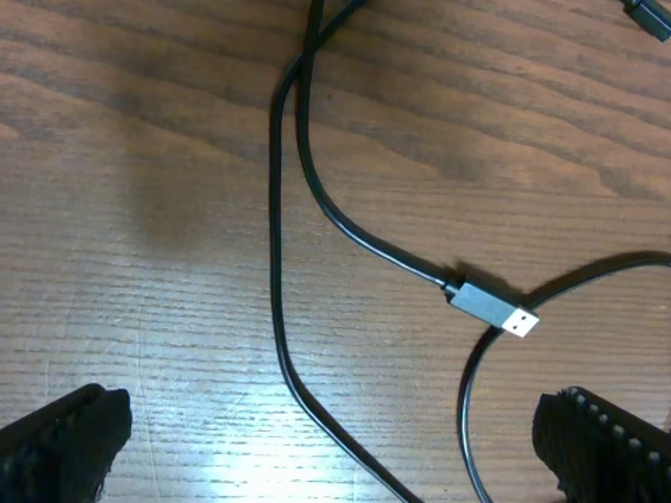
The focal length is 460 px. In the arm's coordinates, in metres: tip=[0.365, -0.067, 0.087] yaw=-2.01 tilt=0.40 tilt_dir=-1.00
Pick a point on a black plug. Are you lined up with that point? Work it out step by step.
Black plug: at (656, 25)
Going straight down, the gripper lands at: (281, 307)
Offset right in the image ≈ 0.163 m
Offset up in the image ≈ 0.122 m
Image right, in the arm's axes = (cos(yaw), sin(yaw)) = (cos(-2.01), sin(-2.01)) = (-0.425, -0.905)
Image up, in the arm's axes = (-sin(yaw), cos(yaw)) = (0.905, -0.425)
Move = offset right × image right + offset up × image up = 0.163 × (-0.425, -0.905) + 0.122 × (0.905, -0.425) = (0.041, -0.199) m
Target = tip + move = (0.365, -0.067) + (0.041, -0.199) = (0.406, -0.266) m
Distance to move = √(0.041² + (-0.199)²) = 0.203 m
Lined up (within 0.02 m)? 0.203 ≥ 0.02, so no
